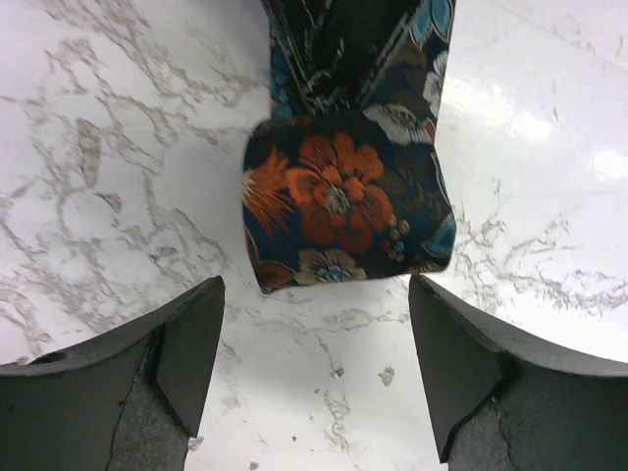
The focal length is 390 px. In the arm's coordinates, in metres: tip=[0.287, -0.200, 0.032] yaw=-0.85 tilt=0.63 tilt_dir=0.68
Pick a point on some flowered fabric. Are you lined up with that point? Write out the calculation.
Flowered fabric: pixel (347, 203)
Spot straight below the gripper: (314, 264)
Gap right in the picture ≈ 0.009 m
Gap up in the picture ≈ 0.036 m
Picture right, in the arm's axes = (cos(yaw), sin(yaw)) = (cos(-0.85), sin(-0.85)) = (0.660, -0.751)
Picture up, in the arm's axes = (-sin(yaw), cos(yaw)) = (0.751, 0.660)
Move = gap right × picture right + gap up × picture up = 0.009 × (0.660, -0.751) + 0.036 × (0.751, 0.660) = (0.033, 0.017) m
New position = tip + move = (0.287, -0.200) + (0.033, 0.017) = (0.320, -0.183) m
Distance to move = √(0.033² + 0.017²) = 0.037 m
Lined up (within 0.02 m)? 0.037 ≥ 0.02, so no
